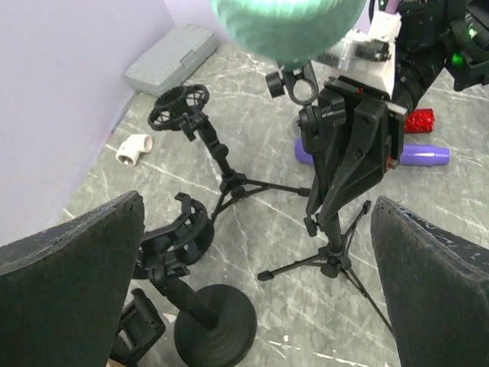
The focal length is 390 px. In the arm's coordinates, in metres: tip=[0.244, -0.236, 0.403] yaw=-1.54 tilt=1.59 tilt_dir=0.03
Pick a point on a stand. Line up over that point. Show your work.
Stand: at (335, 235)
Spot straight below the gripper: below the image
Error right in the image ≈ 0.015 m
Error up in the image ≈ 0.125 m
Image right, in the arm's axes = (cos(yaw), sin(yaw)) = (cos(-1.54), sin(-1.54)) = (0.031, -1.000)
Image up, in the arm's axes = (-sin(yaw), cos(yaw)) = (1.000, 0.031)
Move = error right × image right + error up × image up = 0.015 × (0.031, -1.000) + 0.125 × (1.000, 0.031) = (0.125, -0.011) m
Target = tip + move = (0.244, -0.236) + (0.125, -0.011) = (0.369, -0.247) m
Distance to move = √(0.125² + (-0.011)²) = 0.125 m
Already lined up (within 0.02 m)? 0.125 ≥ 0.02, so no
